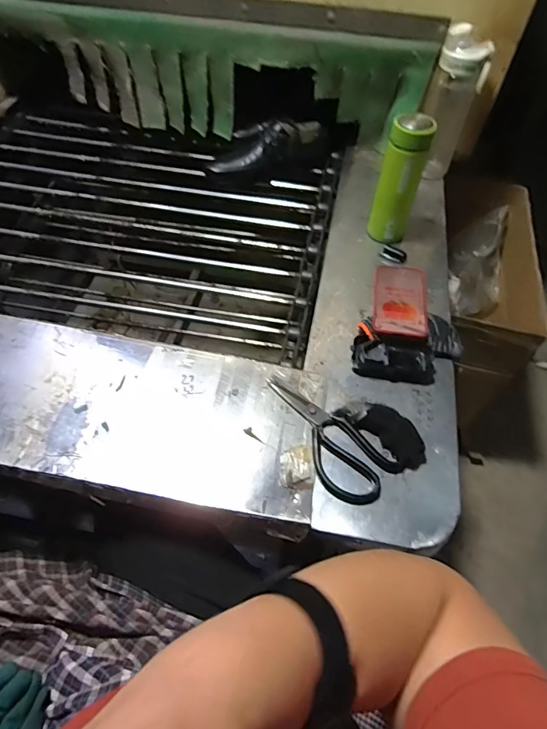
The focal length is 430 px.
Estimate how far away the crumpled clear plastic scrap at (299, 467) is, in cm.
52.7
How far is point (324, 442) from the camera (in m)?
0.532
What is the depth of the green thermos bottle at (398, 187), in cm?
69.6
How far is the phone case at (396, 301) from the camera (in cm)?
66.6
